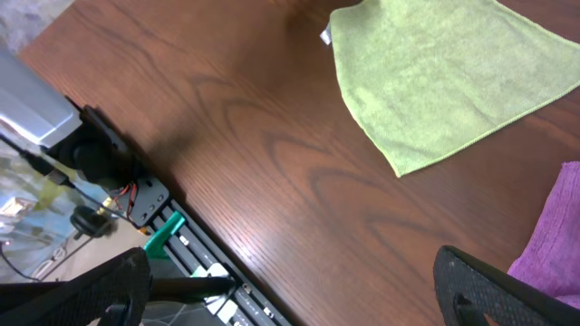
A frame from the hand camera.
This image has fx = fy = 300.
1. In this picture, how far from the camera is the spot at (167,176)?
about 49.3 cm
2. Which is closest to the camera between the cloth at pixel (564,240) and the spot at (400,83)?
the cloth at pixel (564,240)
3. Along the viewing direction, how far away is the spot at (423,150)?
about 40.4 cm
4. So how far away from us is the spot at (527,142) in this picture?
about 37.6 cm
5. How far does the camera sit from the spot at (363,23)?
about 50.0 cm
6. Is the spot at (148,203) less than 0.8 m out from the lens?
yes
